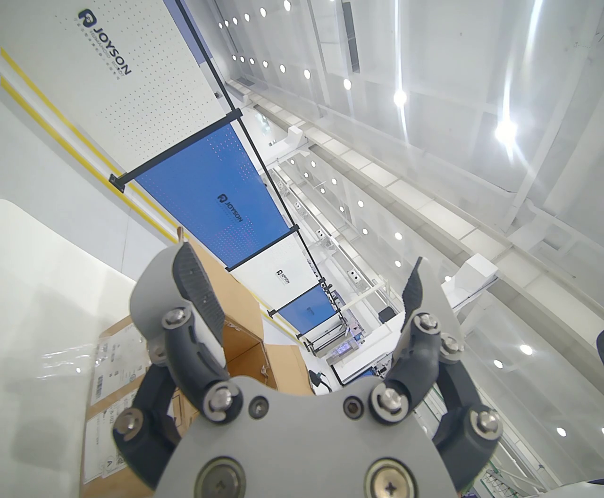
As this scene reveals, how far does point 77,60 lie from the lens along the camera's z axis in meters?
1.265

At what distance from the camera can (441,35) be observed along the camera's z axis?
4.346m

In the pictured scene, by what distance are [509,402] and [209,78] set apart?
30.281ft

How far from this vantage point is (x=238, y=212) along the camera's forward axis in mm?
2410

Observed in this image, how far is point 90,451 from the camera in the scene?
229 millimetres

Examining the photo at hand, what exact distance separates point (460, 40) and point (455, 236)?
473.9cm

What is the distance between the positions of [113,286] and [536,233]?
8140mm

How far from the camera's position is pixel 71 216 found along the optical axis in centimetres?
117.9

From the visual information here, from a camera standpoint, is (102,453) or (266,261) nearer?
(102,453)

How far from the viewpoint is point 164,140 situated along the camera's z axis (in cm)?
174.9

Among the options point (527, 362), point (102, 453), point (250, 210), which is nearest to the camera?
point (102, 453)

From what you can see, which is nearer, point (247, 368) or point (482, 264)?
point (247, 368)

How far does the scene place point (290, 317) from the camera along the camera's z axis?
4130mm

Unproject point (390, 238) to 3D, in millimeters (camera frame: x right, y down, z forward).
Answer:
(3111, -415, 8561)

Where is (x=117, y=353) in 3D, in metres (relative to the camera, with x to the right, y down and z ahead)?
(-0.284, 0.155, 0.318)

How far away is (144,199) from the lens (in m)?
1.977

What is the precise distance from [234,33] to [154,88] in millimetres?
11046

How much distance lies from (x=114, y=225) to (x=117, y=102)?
87.6 cm

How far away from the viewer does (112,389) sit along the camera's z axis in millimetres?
276

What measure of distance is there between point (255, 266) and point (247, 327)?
2538mm

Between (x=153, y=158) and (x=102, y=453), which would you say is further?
(x=153, y=158)

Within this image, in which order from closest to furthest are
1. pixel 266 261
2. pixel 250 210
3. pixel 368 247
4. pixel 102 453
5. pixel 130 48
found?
pixel 102 453, pixel 130 48, pixel 250 210, pixel 266 261, pixel 368 247

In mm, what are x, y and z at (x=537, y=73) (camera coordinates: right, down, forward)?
(4058, -3130, 3434)
